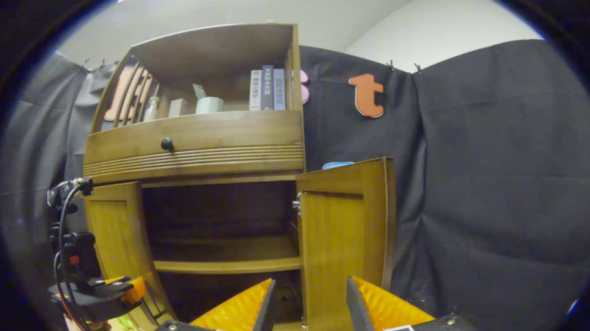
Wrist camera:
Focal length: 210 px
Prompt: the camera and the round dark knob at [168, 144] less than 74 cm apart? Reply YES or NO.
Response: YES

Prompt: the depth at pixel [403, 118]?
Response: 101.2 cm

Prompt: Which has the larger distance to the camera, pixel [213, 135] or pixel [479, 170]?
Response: pixel [479, 170]

